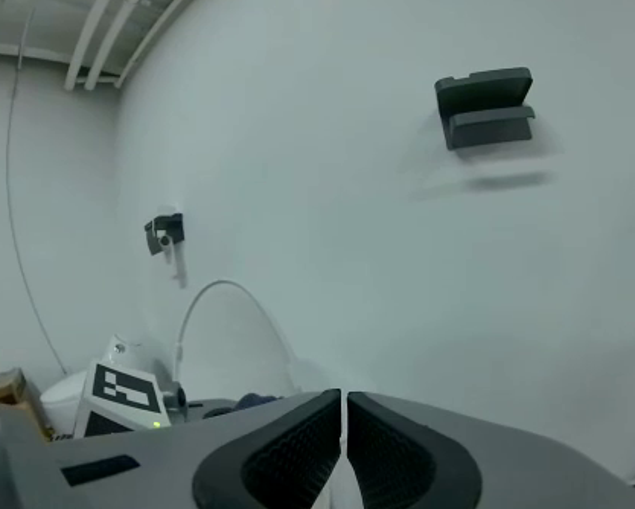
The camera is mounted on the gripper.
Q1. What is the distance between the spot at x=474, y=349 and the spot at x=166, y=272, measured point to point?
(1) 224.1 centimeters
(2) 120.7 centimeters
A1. (2)

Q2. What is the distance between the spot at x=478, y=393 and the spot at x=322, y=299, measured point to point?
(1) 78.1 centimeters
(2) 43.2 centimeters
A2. (2)

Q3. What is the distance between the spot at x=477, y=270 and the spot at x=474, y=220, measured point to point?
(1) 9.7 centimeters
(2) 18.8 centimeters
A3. (1)

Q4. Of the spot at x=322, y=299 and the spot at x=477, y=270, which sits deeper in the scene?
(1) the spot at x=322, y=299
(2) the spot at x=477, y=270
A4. (1)

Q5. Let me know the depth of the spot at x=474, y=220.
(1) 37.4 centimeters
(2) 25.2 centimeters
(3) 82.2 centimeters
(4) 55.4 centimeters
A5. (1)

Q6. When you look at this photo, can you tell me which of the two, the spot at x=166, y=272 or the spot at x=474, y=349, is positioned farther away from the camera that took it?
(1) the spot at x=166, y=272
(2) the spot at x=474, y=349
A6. (1)

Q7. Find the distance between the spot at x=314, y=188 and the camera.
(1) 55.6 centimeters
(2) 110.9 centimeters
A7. (1)

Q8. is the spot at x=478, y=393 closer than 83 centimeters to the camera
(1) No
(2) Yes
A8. (2)

